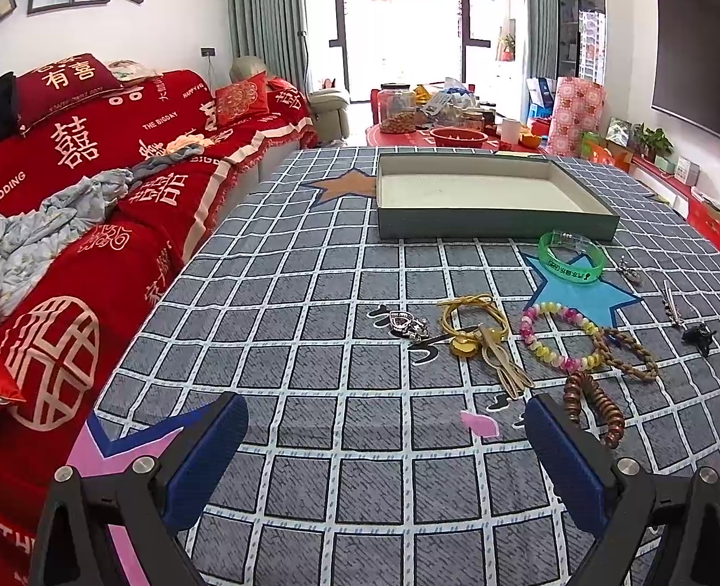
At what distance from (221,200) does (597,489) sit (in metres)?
1.298

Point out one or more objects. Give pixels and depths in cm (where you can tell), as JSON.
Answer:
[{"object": "silver charm", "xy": [405, 322], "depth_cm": 24.2}, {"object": "green bangle", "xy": [571, 260]}, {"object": "red sofa", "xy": [135, 250], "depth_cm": 72.6}, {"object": "braided brown bracelet", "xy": [630, 351]}, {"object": "pastel bead bracelet", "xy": [558, 335]}, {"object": "empty grey-green tray", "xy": [494, 225], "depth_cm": 31.8}]

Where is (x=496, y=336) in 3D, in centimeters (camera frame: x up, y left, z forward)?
(-3.0, -9.4, 21.3)

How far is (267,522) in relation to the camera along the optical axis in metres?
0.139

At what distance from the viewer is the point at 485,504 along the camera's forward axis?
13.4cm

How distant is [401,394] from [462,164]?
406 mm

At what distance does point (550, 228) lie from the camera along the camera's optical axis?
1.027 ft

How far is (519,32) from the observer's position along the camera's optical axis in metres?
2.443

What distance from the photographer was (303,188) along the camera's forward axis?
489 mm

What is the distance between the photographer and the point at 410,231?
0.331 meters

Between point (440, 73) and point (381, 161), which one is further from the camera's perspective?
point (440, 73)

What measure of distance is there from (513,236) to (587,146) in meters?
2.589

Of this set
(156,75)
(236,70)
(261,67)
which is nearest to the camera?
(156,75)

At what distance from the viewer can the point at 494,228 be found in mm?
320

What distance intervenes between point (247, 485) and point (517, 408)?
0.166 metres

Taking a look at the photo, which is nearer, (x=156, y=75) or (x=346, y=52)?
(x=156, y=75)

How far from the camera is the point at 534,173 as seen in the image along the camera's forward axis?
1.530 ft

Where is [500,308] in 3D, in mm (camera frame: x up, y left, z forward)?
(-12, -112, 247)
